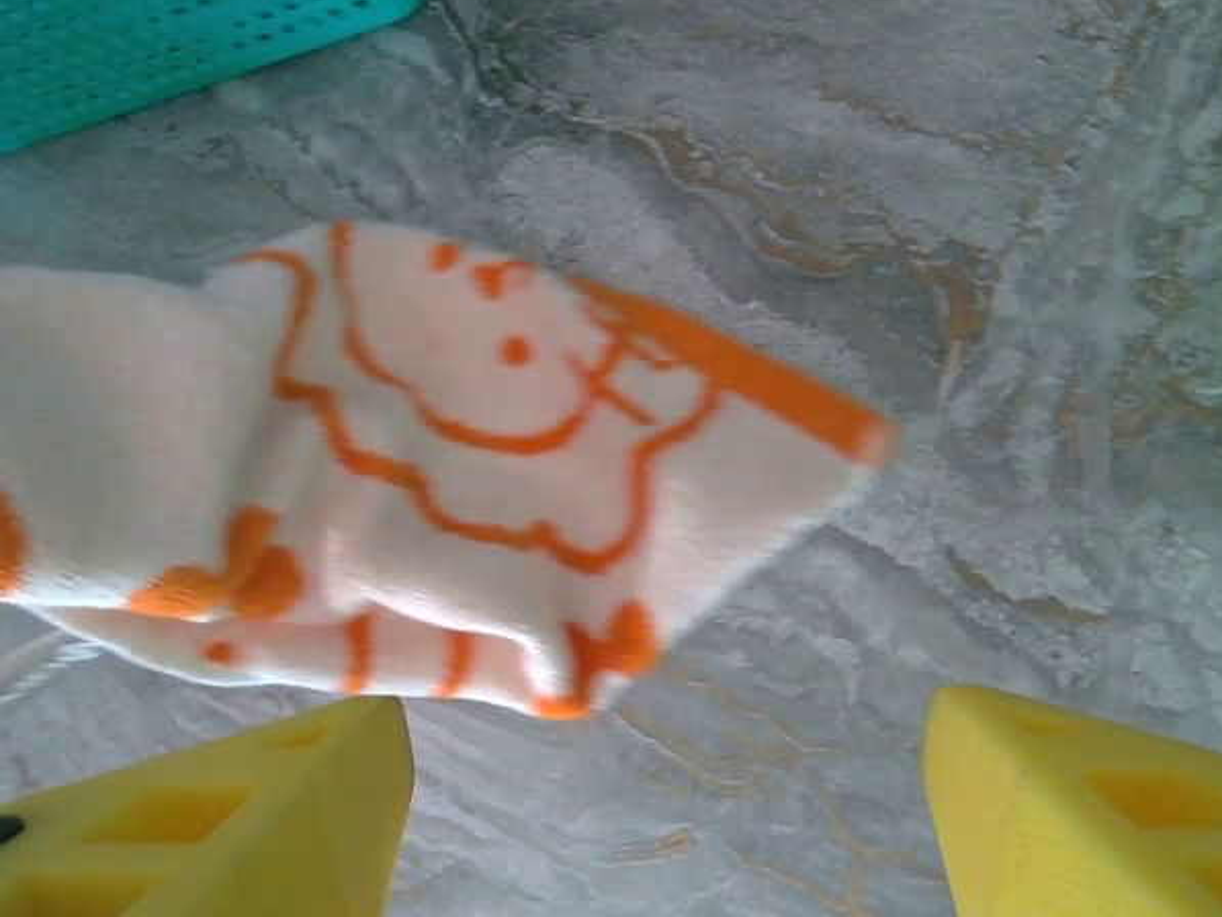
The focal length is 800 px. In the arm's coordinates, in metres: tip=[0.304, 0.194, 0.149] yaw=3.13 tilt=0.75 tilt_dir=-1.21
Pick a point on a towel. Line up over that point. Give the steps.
Towel: pixel (398, 461)
Going straight down, the gripper lands at: (823, 670)
Error right in the picture ≈ -0.105 m
Error up in the picture ≈ 0.057 m
Picture right, in the arm's axes = (cos(yaw), sin(yaw)) = (cos(3.13), sin(3.13)) = (-1.000, 0.012)
Picture up, in the arm's axes = (-sin(yaw), cos(yaw)) = (-0.012, -1.000)
Move = error right × picture right + error up × picture up = -0.105 × (-1.000, 0.012) + 0.057 × (-0.012, -1.000) = (0.104, -0.058) m
Target = tip + move = (0.304, 0.194) + (0.104, -0.058) = (0.408, 0.136) m
Distance to move = √(0.104² + (-0.058)²) = 0.119 m
Lined up before moving (within 0.02 m)? 0.119 ≥ 0.02, so no
